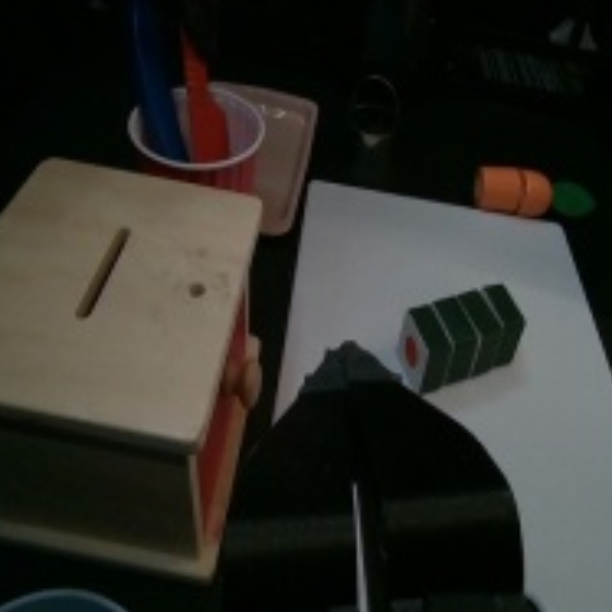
How far back from the lens is pixel x=400, y=93? Answer in a sentence.
=> Seen from the camera, pixel x=400, y=93 lies at a depth of 65.6 cm.
What's the depth to pixel x=214, y=423? Answer in a sentence.
=> Pixel x=214, y=423 has a depth from the camera of 28.9 cm.
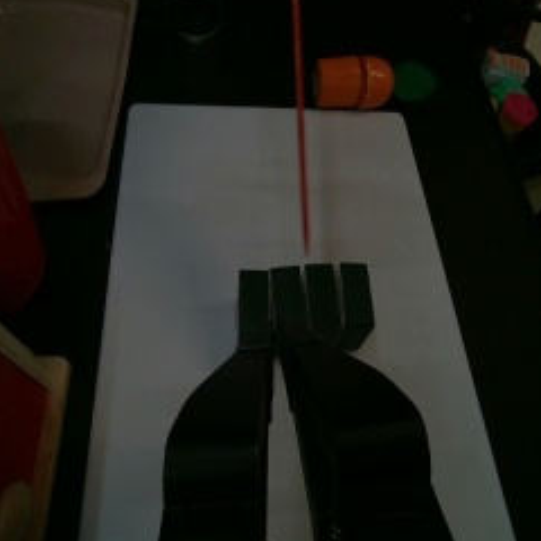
How far back from the lens is pixel x=530, y=282? Answer in a sentence.
=> Seen from the camera, pixel x=530, y=282 lies at a depth of 29.9 cm.
What's the depth to pixel x=406, y=86? Answer in a sentence.
=> Pixel x=406, y=86 has a depth from the camera of 37.7 cm.
